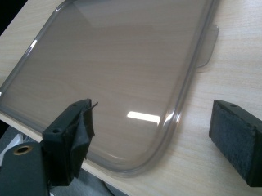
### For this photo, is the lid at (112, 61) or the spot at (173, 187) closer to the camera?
Pretty sure it's the spot at (173, 187).

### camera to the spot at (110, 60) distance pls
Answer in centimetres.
Estimated at 20.5 centimetres.

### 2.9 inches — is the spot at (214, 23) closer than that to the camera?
no

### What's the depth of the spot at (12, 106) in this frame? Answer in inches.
Approximately 10.5 inches.

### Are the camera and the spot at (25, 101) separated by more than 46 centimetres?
no

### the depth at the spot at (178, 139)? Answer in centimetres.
Around 12.8 centimetres.

